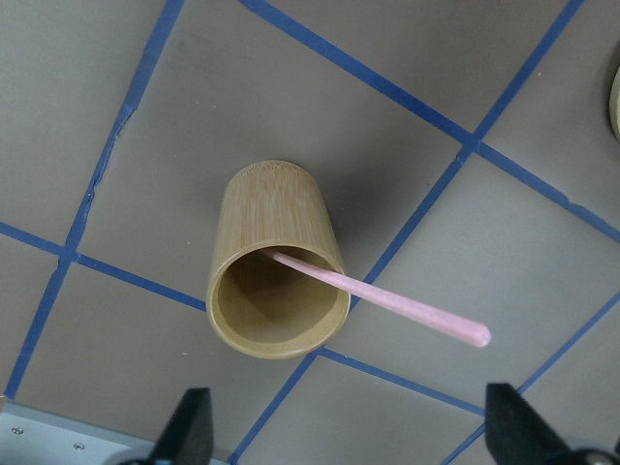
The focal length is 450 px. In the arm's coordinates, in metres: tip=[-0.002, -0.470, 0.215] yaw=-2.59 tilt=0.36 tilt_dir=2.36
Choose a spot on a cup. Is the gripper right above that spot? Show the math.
Cup: pixel (269, 310)
Spot straight below the gripper: (300, 188)
Offset right in the image ≈ -0.030 m
Offset up in the image ≈ -0.056 m
Image right, in the arm's axes = (cos(yaw), sin(yaw)) = (cos(-2.59), sin(-2.59)) = (-0.852, -0.524)
Image up, in the arm's axes = (-sin(yaw), cos(yaw)) = (0.524, -0.852)
Move = offset right * image right + offset up * image up = -0.030 * (-0.852, -0.524) + (-0.056) * (0.524, -0.852) = (-0.004, 0.063) m
New position = tip + move = (-0.002, -0.470) + (-0.004, 0.063) = (-0.006, -0.407) m
Length of the move = sqrt((-0.004)^2 + 0.063^2) = 0.063 m
Lined up (within 0.02 m)? 0.063 >= 0.02, so no
